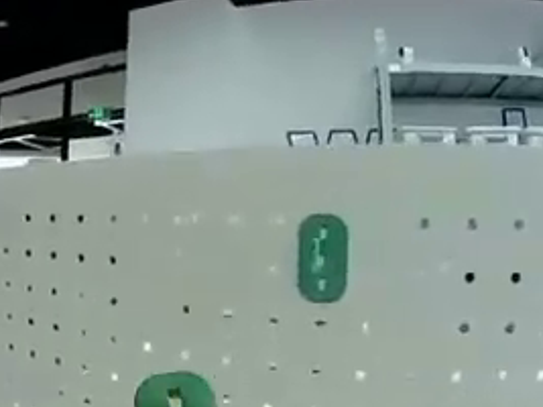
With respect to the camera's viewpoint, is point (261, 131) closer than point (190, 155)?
No

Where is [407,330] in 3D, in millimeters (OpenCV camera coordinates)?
(72, 63, 206)

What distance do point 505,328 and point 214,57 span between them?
2.856 m

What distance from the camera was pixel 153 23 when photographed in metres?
2.898

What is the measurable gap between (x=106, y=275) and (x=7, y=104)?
4.784 metres

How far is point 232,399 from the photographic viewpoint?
22.9 cm

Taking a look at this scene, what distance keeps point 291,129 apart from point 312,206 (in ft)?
8.336

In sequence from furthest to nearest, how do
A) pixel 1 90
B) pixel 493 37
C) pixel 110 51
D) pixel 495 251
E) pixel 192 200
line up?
pixel 1 90, pixel 110 51, pixel 493 37, pixel 192 200, pixel 495 251

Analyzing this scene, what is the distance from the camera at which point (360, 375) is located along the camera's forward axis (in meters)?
0.211

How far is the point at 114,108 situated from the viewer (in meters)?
3.722

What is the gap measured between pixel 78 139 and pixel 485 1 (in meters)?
3.700

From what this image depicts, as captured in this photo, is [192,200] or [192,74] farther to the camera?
[192,74]

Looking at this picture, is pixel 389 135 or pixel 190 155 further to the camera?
pixel 389 135

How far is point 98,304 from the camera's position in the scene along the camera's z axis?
254 millimetres

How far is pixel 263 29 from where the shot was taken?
2.779 m

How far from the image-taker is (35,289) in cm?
26.9

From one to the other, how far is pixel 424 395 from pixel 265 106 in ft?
8.691

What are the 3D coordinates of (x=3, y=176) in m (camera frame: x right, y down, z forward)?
(-0.202, -0.023, 0.281)

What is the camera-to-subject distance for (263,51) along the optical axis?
2767 mm

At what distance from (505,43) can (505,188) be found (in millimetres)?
2874

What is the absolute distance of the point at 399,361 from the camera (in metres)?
0.207

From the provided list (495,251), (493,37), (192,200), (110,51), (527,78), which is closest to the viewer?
(495,251)

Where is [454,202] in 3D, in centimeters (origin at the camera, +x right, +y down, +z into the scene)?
(9.2, -0.1, 20.2)
